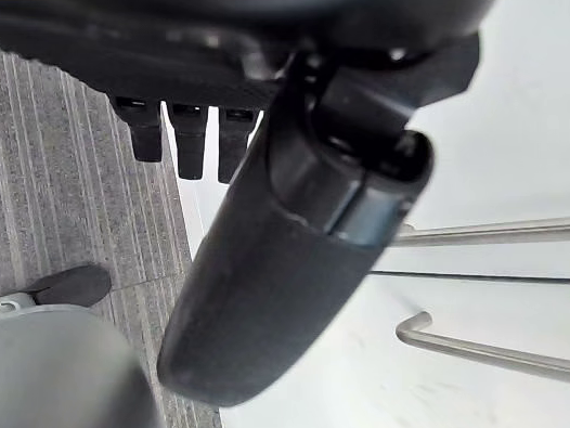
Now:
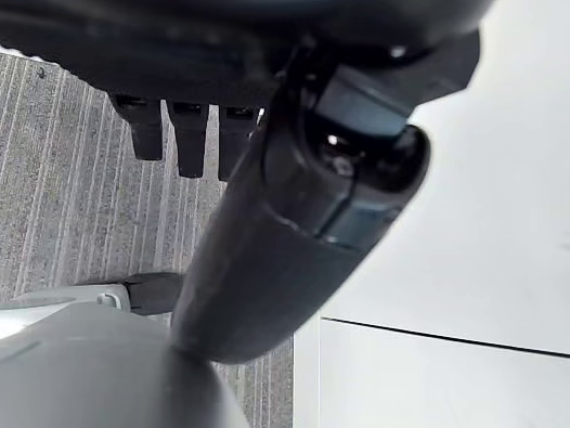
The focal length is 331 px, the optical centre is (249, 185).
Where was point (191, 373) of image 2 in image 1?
on the gripper
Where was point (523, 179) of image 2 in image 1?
hidden
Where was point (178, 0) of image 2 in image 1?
on the gripper
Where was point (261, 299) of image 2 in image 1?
on the gripper
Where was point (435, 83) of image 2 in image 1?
on the gripper
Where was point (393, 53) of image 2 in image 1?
on the gripper
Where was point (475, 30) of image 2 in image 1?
on the gripper
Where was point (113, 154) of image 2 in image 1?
out of view
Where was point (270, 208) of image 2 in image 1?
on the gripper
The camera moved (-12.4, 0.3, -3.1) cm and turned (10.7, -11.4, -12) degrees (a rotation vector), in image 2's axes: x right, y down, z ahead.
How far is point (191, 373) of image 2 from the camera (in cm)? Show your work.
Match in image 1: it moves with the camera, so can't triangulate
Depth ≈ 9.0 cm
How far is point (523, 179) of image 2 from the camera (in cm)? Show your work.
Match in image 1: hidden, so can't triangulate
Depth ≈ 29.2 cm
